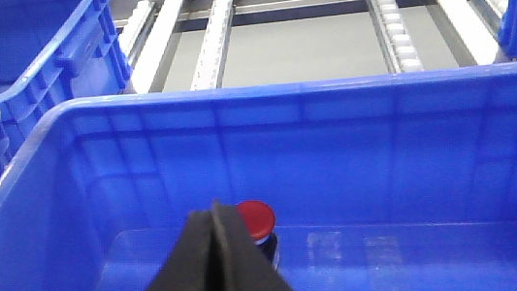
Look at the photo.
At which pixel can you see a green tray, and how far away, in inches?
not found
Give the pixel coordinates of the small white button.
not in this picture
